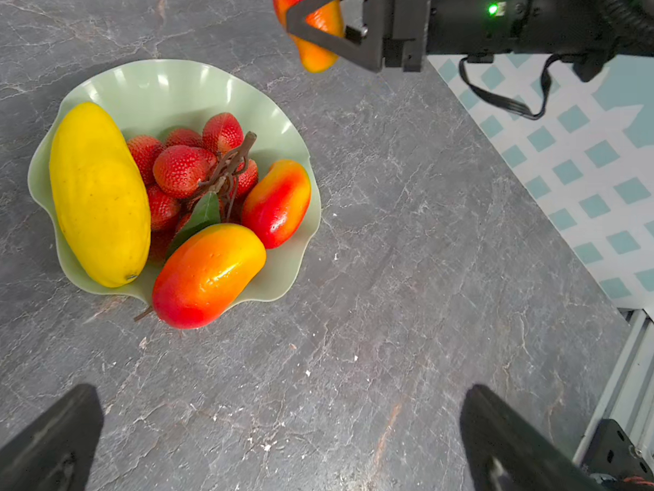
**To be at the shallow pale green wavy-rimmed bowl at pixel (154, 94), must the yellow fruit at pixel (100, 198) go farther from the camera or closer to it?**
farther

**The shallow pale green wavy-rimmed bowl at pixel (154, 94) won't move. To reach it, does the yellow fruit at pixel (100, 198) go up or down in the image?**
up

